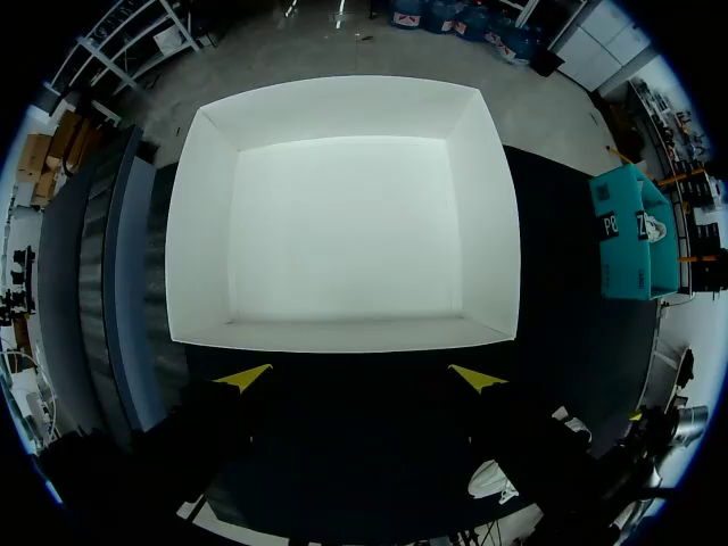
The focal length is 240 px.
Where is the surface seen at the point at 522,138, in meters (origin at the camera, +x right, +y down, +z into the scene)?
(0.333, -0.291, 0.349)

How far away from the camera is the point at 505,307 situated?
0.746ft

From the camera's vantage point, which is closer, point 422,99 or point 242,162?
point 422,99

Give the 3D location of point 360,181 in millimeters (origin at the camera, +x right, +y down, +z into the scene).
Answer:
(-2, -149, 347)

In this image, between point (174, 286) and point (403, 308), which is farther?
point (403, 308)

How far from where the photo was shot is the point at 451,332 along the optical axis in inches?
10.21

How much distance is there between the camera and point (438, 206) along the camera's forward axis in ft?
1.138

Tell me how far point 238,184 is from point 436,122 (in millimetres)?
336

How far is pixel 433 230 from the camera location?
347mm

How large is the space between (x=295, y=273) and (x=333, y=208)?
112 millimetres

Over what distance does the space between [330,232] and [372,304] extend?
0.398 feet

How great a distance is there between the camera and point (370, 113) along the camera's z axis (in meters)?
0.286

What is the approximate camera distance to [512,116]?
348 millimetres

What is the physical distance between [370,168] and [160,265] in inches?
16.93

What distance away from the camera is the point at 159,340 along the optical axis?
347 mm

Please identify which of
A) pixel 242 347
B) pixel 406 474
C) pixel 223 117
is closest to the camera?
pixel 242 347

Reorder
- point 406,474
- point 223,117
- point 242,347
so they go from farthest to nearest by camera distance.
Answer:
point 406,474 > point 223,117 > point 242,347

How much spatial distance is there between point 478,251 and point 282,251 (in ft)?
0.916

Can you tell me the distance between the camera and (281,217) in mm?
346

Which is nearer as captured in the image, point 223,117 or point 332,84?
point 332,84

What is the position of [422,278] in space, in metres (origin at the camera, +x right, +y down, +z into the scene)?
(0.090, -0.001, 0.347)

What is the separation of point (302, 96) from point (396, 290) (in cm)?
30.4

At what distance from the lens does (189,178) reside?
0.228 m
